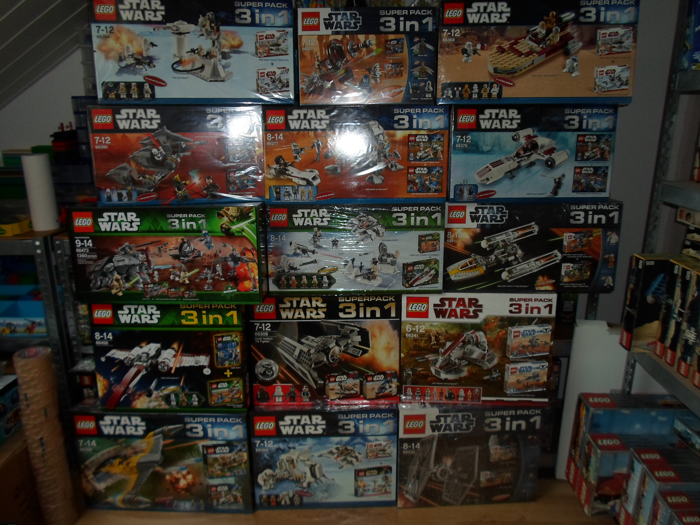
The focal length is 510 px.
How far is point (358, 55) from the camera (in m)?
1.43
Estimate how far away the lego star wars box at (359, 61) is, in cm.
146.7
